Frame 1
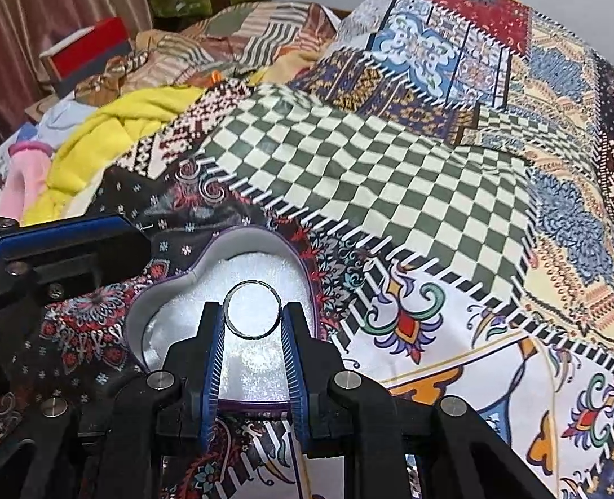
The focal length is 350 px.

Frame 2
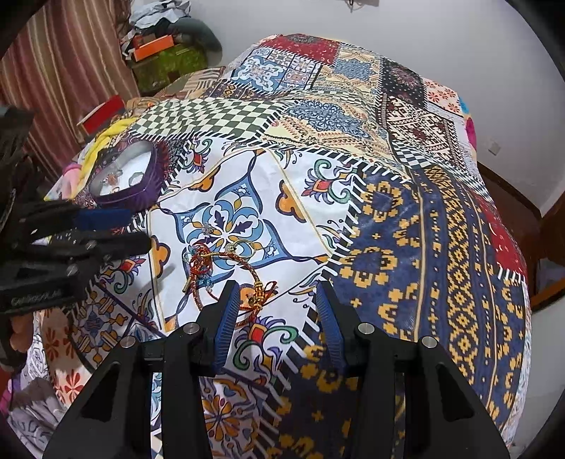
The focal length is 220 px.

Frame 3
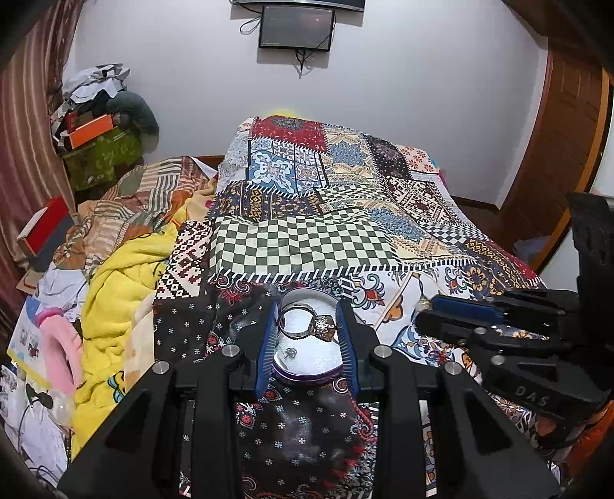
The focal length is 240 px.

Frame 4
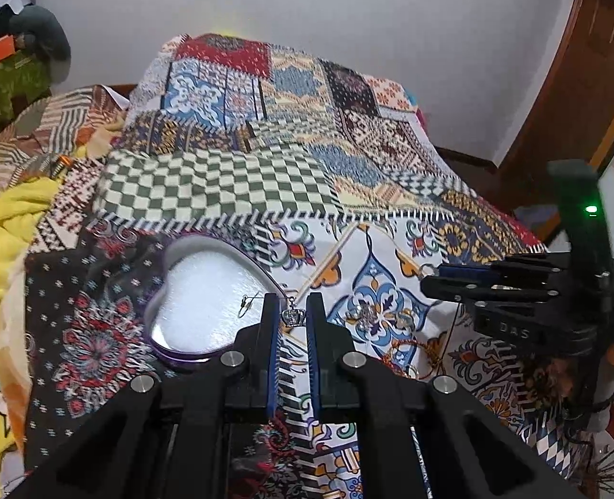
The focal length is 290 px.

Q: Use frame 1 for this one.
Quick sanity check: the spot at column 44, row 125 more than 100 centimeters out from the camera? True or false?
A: false
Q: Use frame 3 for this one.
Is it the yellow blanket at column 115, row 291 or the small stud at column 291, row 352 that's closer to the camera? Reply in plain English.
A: The small stud is closer to the camera.
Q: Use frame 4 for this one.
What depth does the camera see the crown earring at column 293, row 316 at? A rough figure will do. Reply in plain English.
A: It's roughly 23 centimeters from the lens.
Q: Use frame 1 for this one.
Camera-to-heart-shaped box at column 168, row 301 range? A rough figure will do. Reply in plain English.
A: It's about 18 centimeters away.
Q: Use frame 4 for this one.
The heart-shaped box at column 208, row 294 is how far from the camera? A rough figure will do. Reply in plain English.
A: It's roughly 21 centimeters from the lens.
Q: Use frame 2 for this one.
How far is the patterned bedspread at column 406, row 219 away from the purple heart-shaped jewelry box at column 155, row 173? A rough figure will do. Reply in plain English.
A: ~25 centimeters
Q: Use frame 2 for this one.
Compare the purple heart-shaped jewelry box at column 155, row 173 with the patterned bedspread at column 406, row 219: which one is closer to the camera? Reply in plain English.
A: The patterned bedspread, by the look of it.
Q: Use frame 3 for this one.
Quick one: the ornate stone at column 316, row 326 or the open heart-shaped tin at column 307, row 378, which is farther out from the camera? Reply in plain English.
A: Probably the ornate stone.
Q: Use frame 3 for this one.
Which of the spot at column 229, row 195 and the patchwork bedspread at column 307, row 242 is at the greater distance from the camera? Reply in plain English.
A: My answer is the spot at column 229, row 195.
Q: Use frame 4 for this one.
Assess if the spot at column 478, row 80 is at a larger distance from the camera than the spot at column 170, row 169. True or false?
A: true
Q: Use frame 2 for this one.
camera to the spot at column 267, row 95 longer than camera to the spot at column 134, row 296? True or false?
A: true
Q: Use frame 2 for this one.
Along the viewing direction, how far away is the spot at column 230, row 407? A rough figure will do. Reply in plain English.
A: The depth is 10 centimeters.
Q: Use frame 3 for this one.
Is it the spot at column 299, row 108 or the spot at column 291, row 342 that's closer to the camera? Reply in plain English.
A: The spot at column 291, row 342, I think.
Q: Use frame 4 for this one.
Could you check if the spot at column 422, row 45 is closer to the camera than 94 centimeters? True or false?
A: false
